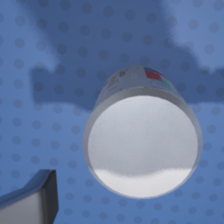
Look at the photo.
From the fingertips, how far forward (along the gripper axis) is the can, in mm? Just the number. 45
how to center the jaws on the can? left or right, up or down, how much
Report lengths in mm. Just the number. Positive means right and up. (-3, 9)
